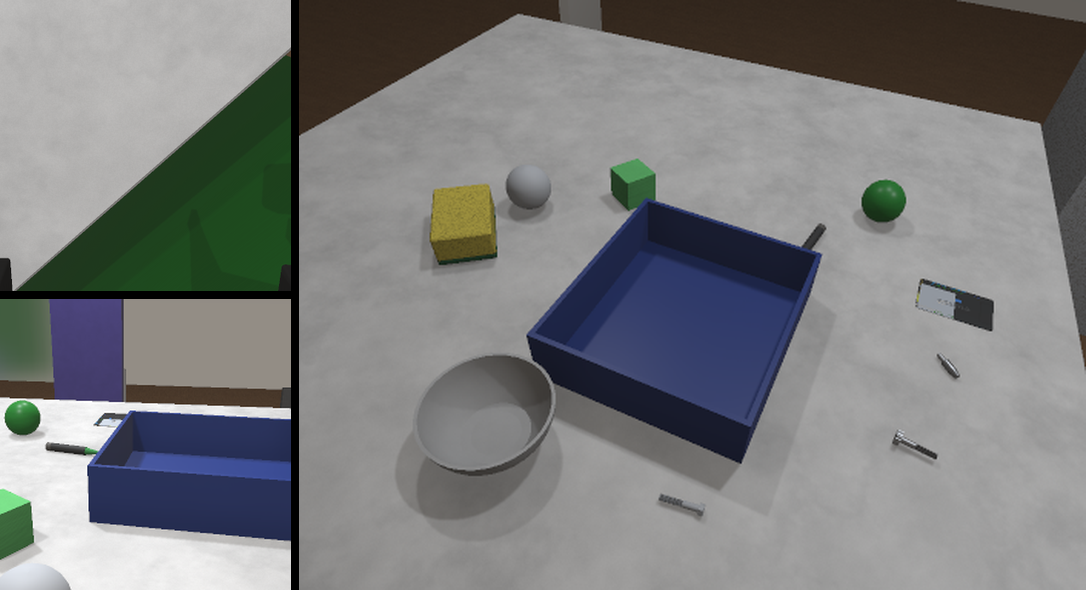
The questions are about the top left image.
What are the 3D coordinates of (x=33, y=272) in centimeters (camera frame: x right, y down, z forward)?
(-6.9, 7.8, 26.8)

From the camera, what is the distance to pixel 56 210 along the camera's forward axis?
0.833 ft

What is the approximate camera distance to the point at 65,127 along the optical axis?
23.7cm

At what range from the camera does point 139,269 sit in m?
0.519

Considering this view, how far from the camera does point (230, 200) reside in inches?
19.12

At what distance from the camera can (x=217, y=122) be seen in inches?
26.06

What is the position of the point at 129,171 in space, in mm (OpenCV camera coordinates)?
(-9, 14, 248)

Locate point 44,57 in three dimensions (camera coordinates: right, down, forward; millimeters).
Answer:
(-52, -46, 223)

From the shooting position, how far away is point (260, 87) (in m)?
0.641

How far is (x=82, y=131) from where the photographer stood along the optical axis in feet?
0.781

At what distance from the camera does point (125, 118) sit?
0.237 metres

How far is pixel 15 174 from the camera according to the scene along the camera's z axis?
24.4cm
